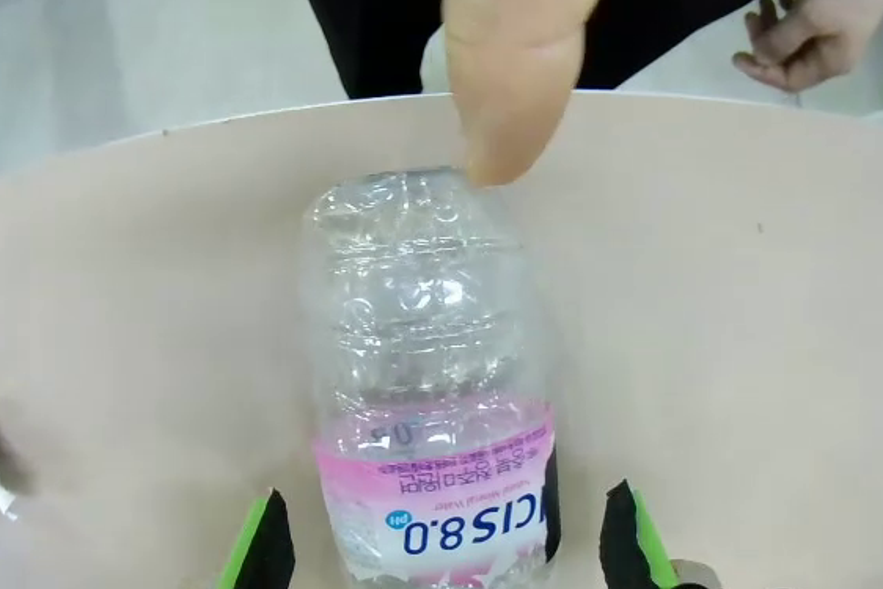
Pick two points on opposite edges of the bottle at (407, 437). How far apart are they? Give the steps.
True size ≈ 5.4 cm
Edge pixels: (315, 448), (552, 421)
Size in the image = √((552 − 315)² + (448 − 421)²) = 239 px
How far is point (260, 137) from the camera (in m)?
0.154
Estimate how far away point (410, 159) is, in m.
0.157
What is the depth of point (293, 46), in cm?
100.4
